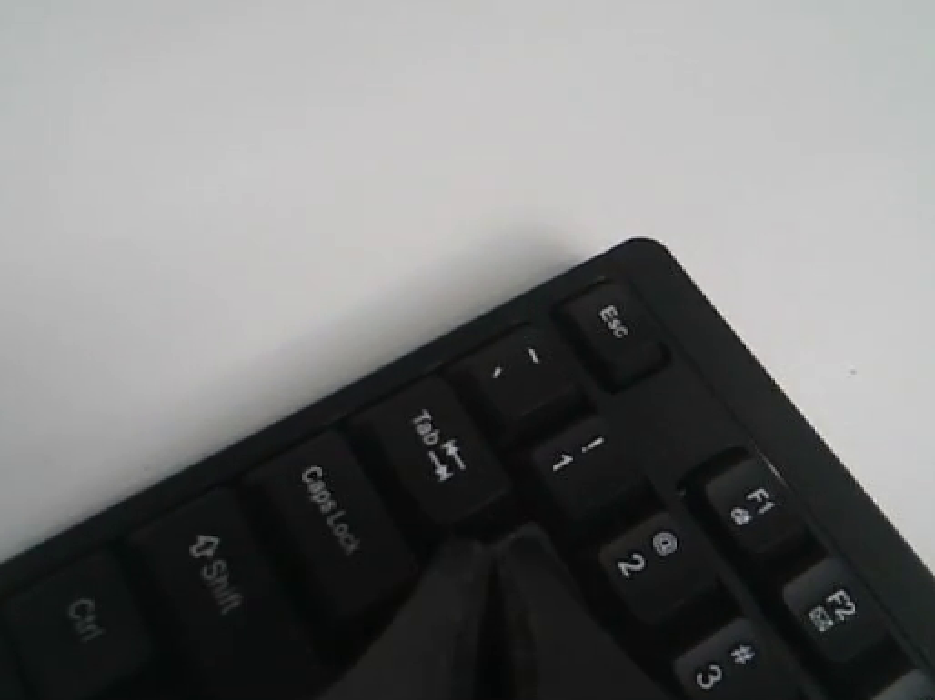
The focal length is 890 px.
to reach the keyboard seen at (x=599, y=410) the gripper should move how much each direction in its frame
Give it in centimetres. Round it.
Right 2 centimeters, up 2 centimeters, forward 4 centimeters

